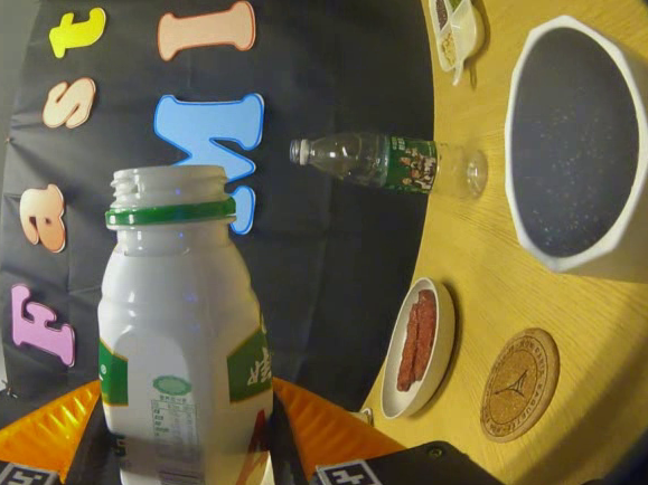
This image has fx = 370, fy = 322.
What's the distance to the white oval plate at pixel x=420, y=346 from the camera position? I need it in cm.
Approximately 41.6 cm.

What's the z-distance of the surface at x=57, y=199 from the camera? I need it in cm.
Approximately 84.8 cm.

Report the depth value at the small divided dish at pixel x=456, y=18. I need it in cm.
Approximately 37.2 cm.

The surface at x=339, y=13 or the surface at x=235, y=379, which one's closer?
The surface at x=235, y=379.

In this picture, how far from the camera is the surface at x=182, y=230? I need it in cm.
Approximately 8.7 cm.

